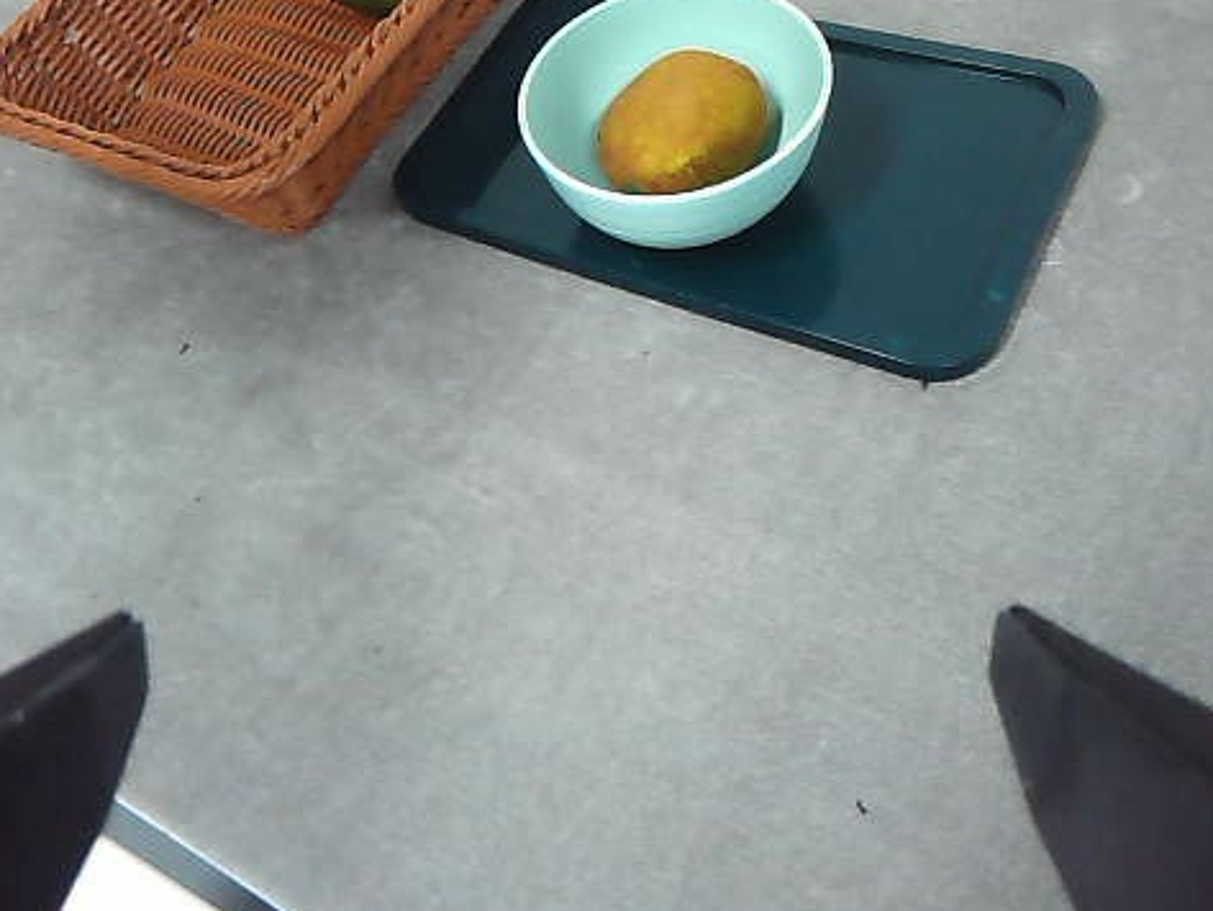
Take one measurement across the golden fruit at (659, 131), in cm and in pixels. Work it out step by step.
Actual size ≈ 7.0 cm
Edges: (599, 156), (765, 90)
Size in pixels = √((765 − 599)² + (156 − 90)²) = 179 px
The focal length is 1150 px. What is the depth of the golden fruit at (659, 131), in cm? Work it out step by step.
Distance from the camera = focal length × actual size ÷ size in pixels = 1150 × 7.0 ÷ 179 = 45.0 cm
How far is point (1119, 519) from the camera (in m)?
0.37
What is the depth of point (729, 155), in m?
0.44
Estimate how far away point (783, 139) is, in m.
0.46
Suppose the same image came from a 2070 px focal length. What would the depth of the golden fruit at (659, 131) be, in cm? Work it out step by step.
Distance from the camera = focal length × actual size ÷ size in pixels = 2070 × 7.0 ÷ 179 = 80.9 cm
